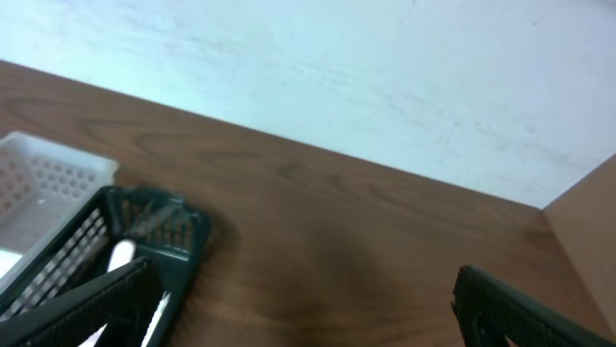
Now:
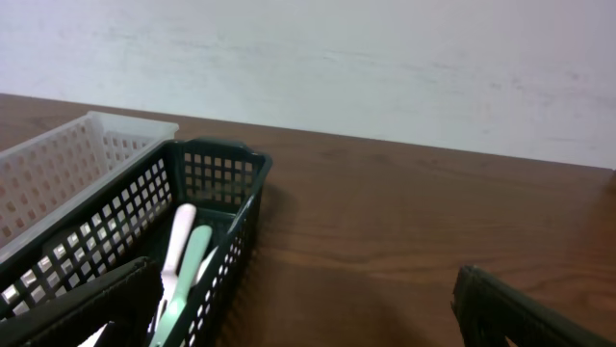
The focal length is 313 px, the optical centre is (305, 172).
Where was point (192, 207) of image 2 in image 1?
[132, 245]
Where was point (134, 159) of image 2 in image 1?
[61, 221]
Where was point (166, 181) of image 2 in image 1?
[103, 223]
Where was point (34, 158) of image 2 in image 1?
out of view
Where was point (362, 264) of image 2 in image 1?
[287, 320]
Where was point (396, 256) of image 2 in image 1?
[320, 311]
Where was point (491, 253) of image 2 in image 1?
[406, 309]
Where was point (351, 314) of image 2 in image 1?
out of view
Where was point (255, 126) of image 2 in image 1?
[213, 120]
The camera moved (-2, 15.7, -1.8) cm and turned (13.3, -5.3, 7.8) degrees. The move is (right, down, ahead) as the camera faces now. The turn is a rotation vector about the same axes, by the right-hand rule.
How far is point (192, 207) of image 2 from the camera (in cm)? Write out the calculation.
Same point in image 1: (132, 245)
Lens distortion: small
With the camera's turn undone = (132, 245) rotated by (-13.3, 5.3, -7.8) degrees = (171, 345)
Shift in y = 345 - 207 = 138 px
Pixels from centre = 345 - 172 = 173 px
Depth = (focal length * move down - pixels from centre * move ahead) / shift = (313 * 15.7 - 173 * (-1.8)) / 138 = (4914.1 - (-311.4)) / 138 = 5225.5 / 138 = 37.9 cm
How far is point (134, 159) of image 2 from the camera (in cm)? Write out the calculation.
Same point in image 1: (61, 221)
Lens distortion: small
With the camera's turn undone = (61, 221) rotated by (-13.3, 5.3, -7.8) degrees = (102, 326)
Shift in y = 326 - 159 = 167 px
Pixels from centre = 326 - 172 = 154 px
Depth = (focal length * move down - pixels from centre * move ahead) / shift = (313 * 15.7 - 154 * (-1.8)) / 167 = (4914.1 - (-277.2)) / 167 = 5191.3 / 167 = 31.1 cm
